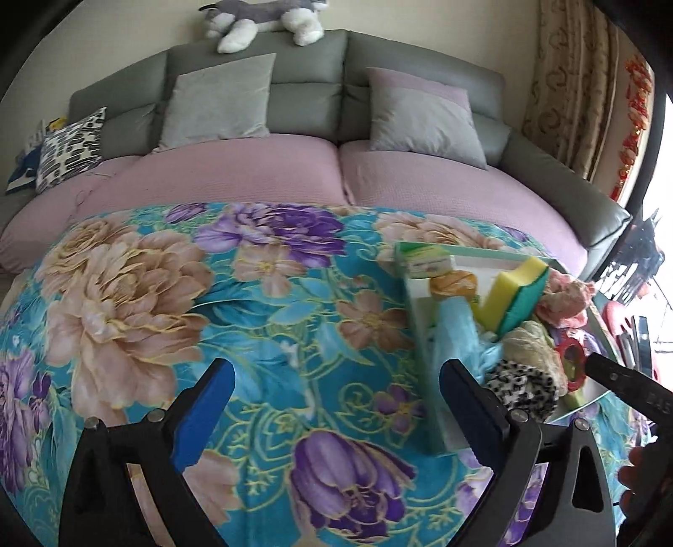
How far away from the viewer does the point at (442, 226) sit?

~39.0 centimeters

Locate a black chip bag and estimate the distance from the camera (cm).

Not in view

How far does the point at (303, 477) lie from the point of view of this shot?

~14.7 centimeters

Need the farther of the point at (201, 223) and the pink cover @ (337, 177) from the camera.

The pink cover @ (337, 177)

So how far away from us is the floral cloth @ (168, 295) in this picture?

~24.0 centimeters

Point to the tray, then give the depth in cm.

(414, 320), 22.2 centimeters

